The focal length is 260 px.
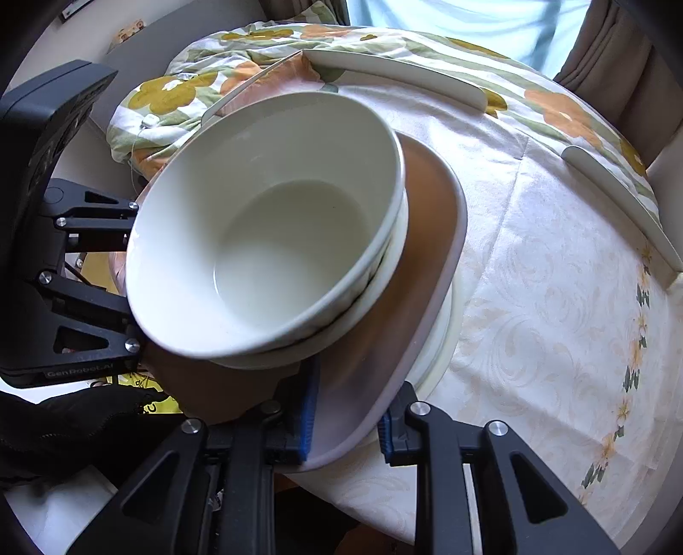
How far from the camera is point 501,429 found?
0.063m

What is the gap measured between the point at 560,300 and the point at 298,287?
0.194 metres

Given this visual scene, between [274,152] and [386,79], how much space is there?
0.920ft

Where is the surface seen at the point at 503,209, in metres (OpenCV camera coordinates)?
(0.145, -0.073, 0.195)

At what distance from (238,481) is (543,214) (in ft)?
0.909

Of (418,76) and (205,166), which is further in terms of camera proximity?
(418,76)

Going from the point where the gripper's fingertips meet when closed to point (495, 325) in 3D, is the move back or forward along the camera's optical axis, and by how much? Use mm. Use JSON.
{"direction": "forward", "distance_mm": 25}

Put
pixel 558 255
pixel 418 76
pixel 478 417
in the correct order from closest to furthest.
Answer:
pixel 478 417 < pixel 558 255 < pixel 418 76

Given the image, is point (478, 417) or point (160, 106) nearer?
point (478, 417)

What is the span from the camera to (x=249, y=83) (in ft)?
0.833

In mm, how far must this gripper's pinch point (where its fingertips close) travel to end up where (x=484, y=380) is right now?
94

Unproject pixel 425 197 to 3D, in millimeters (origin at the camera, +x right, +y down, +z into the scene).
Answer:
(40, -44, 115)

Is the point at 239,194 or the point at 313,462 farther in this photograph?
the point at 239,194

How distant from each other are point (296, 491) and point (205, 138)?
0.732ft

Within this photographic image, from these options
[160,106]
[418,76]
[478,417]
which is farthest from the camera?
[160,106]

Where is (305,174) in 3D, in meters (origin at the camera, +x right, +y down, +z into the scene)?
(-0.020, -0.067, 0.140)

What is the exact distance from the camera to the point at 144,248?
96 millimetres

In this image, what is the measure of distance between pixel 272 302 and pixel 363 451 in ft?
0.344

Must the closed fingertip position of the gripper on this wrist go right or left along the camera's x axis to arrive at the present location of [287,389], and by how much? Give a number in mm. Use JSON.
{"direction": "left", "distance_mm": 21}

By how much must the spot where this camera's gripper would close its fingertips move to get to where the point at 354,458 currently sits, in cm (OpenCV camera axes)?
(0.7, 6.6, 0.9)

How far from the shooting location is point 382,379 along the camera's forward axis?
0.090 metres

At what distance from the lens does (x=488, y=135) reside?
0.229 meters

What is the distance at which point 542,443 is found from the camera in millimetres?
123

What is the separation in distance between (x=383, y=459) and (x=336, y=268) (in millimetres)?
118

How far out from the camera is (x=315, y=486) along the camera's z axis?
0.133 m

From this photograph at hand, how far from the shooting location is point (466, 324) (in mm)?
159

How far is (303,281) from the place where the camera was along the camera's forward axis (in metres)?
0.118
